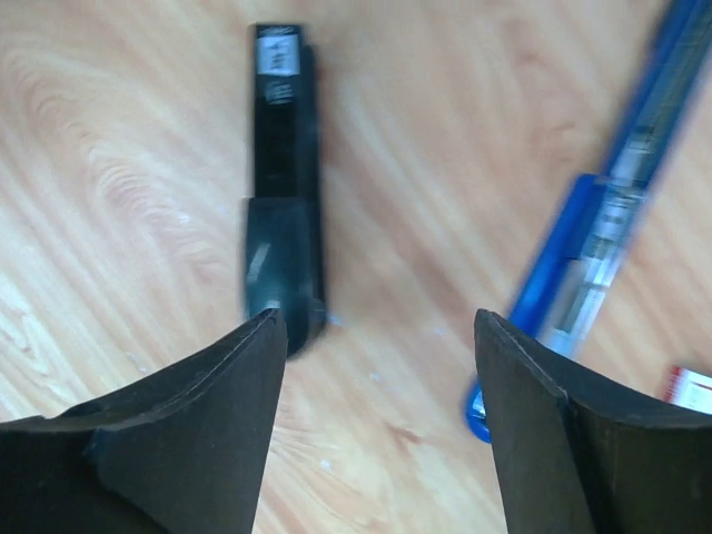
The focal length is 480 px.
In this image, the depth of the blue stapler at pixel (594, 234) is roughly 22.5 centimetres.
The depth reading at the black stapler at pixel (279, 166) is 19.3 centimetres.
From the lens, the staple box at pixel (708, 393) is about 25.2 centimetres away.
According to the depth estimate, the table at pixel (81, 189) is 24.0 centimetres from the camera.
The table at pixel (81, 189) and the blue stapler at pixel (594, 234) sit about 25.2 centimetres from each other.
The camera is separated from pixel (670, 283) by 25.9 centimetres.
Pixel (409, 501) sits 26.1 centimetres from the camera.
